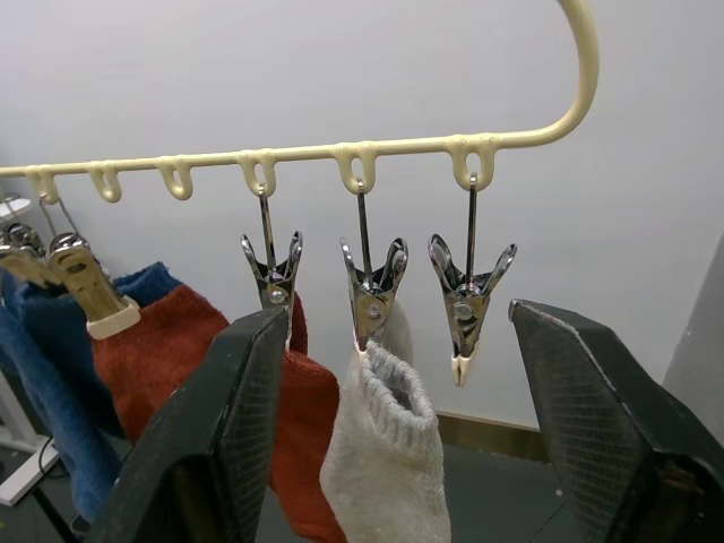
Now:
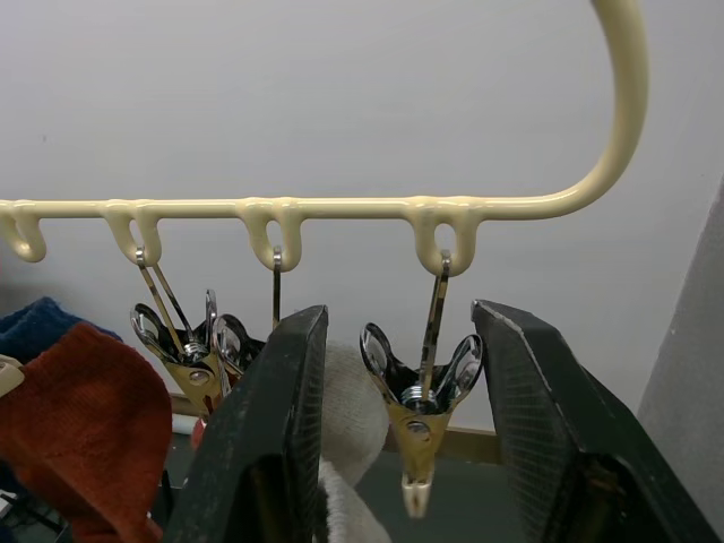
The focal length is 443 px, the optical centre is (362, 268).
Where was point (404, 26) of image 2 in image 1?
[435, 28]
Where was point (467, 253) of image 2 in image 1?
moved
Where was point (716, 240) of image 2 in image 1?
out of view
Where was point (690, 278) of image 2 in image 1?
[708, 280]
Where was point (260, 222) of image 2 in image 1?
moved
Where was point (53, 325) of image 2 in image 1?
moved
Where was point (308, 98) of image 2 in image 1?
[342, 95]
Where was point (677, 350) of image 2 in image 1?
[692, 350]
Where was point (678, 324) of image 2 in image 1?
[694, 325]
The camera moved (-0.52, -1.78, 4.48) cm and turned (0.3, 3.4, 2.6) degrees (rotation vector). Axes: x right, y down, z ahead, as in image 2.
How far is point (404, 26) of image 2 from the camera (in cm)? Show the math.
In image 1: (435, 28)
Lens distortion: small
With the camera's turn undone = (435, 28) rotated by (-0.3, -3.4, -2.6) degrees = (397, 30)
Shift in x = 397 - 404 = -7 px, too small to triangulate
Estimated depth ~ 65.0 cm
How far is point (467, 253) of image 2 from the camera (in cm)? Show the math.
In image 1: it moved, so can't triangulate
Estimated depth ~ 13.6 cm
